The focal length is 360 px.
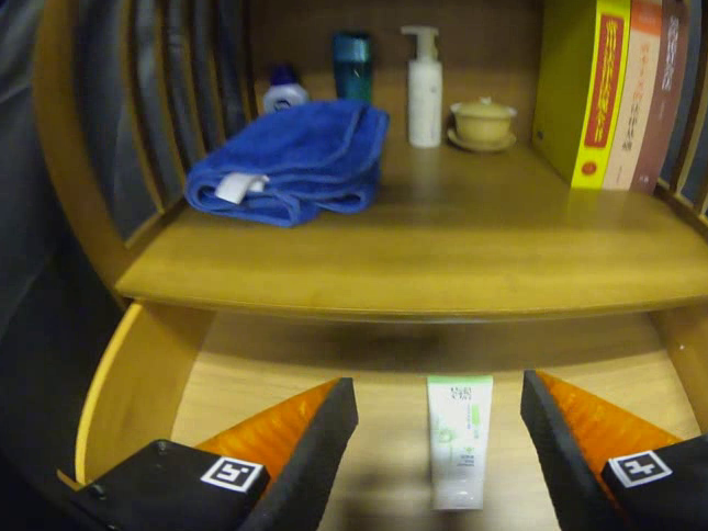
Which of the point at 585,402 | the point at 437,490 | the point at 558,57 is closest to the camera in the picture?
the point at 585,402

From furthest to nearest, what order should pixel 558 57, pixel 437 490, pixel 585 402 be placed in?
pixel 558 57 > pixel 437 490 > pixel 585 402

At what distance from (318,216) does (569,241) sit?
23.5 centimetres

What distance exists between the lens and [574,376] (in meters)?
0.275

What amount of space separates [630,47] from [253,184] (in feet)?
1.396

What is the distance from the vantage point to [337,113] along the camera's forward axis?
0.375 meters

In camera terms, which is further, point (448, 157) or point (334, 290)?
point (448, 157)

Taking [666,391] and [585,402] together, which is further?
[666,391]

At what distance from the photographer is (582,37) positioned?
0.845 ft

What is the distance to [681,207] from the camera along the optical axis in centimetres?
27.7

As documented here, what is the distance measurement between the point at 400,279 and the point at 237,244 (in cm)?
15.6

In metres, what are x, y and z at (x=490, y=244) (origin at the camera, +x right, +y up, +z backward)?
(0.113, 0.020, -0.286)

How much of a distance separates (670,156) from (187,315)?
23.41 inches

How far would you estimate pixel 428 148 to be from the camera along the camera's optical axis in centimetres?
48.0

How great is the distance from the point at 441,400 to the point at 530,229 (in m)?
0.193

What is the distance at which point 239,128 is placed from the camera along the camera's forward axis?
1.597 ft

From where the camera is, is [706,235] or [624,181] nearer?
[706,235]

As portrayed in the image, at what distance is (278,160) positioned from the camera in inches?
13.12

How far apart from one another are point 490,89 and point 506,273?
0.368 metres

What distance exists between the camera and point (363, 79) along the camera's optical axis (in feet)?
1.442

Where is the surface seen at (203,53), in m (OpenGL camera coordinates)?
(-0.214, 0.294, -0.352)

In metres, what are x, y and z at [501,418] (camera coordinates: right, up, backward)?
(0.116, -0.154, -0.263)

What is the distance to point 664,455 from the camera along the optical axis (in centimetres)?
5.3
